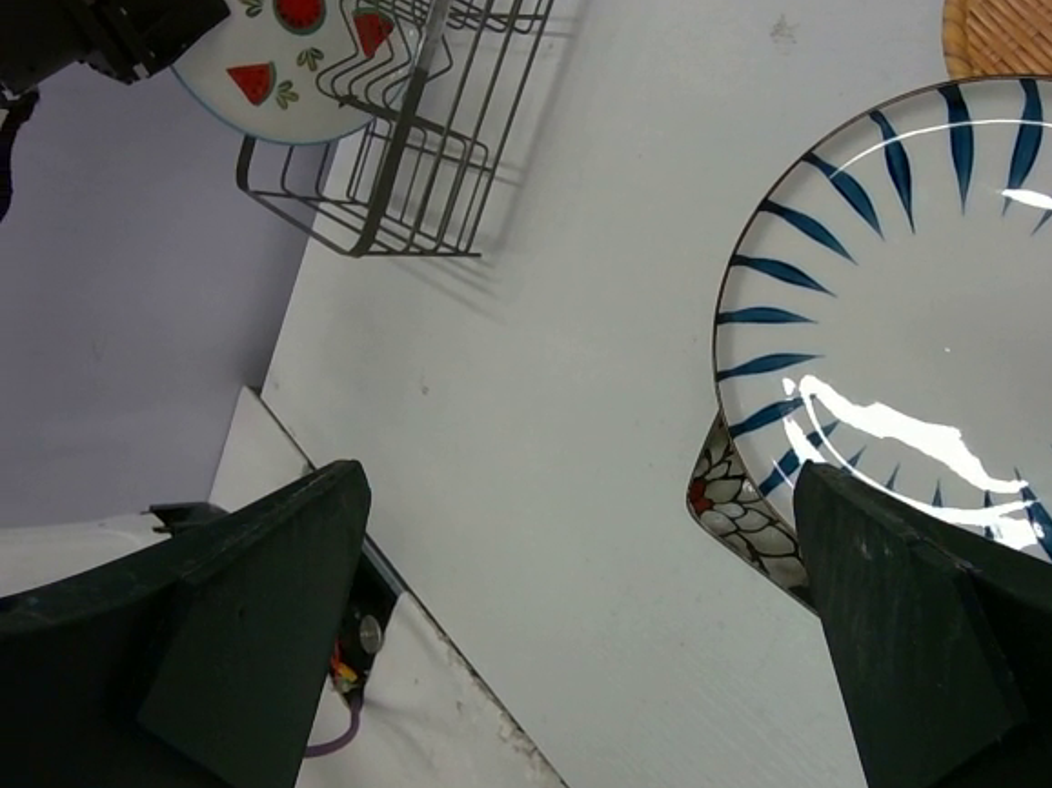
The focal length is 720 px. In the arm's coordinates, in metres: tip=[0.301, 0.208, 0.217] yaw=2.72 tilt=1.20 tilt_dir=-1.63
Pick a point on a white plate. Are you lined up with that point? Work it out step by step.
White plate: at (940, 313)
Where the gripper would land if it went straight down: (926, 498)
Error right in the picture ≈ 0.020 m
Error up in the picture ≈ 0.072 m
Picture right, in the arm's axes = (cos(yaw), sin(yaw)) = (cos(2.72), sin(2.72)) = (-0.912, 0.409)
Picture up, in the arm's axes = (-sin(yaw), cos(yaw)) = (-0.409, -0.912)
Move = error right × picture right + error up × picture up = 0.020 × (-0.912, 0.409) + 0.072 × (-0.409, -0.912) = (-0.048, -0.057) m
Goal = tip + move = (0.301, 0.208) + (-0.048, -0.057) = (0.253, 0.151) m
Length of the move = √((-0.048)² + (-0.057)²) = 0.075 m
Lined up (within 0.02 m)? 0.075 ≥ 0.02, so no
